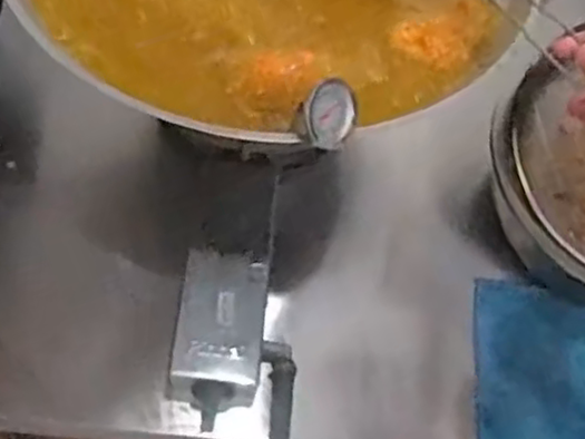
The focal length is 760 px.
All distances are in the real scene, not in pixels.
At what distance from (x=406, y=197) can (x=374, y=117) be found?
49.1 centimetres

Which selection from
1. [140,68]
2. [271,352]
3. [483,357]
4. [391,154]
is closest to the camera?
[140,68]

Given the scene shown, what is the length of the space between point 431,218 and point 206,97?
57.8cm

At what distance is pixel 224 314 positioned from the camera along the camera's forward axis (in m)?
0.730

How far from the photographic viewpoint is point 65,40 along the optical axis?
0.629 metres

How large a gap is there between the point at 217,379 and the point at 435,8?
0.395m

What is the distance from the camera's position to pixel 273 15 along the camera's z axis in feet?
2.246

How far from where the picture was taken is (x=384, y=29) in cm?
68.4

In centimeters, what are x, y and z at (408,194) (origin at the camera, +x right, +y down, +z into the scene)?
(17.0, -3.7, 112.4)

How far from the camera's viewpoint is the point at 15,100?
0.886 m

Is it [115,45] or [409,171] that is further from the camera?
[409,171]

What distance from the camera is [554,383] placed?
83.0 cm

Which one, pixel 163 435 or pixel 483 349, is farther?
pixel 483 349

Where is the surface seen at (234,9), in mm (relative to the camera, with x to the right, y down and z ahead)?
(-53, -190, 683)

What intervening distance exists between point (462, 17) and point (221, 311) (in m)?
0.354

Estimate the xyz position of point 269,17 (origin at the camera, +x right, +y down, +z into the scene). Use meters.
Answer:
(-0.021, -0.183, 0.684)

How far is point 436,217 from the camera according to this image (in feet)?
3.670

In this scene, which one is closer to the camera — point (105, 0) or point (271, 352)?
point (105, 0)

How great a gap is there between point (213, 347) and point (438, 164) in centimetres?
52.0

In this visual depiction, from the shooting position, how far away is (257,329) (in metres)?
0.728

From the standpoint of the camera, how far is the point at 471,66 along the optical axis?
0.665 meters

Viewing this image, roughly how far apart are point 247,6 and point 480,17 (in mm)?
209

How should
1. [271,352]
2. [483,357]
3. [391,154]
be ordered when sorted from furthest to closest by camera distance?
[391,154]
[483,357]
[271,352]
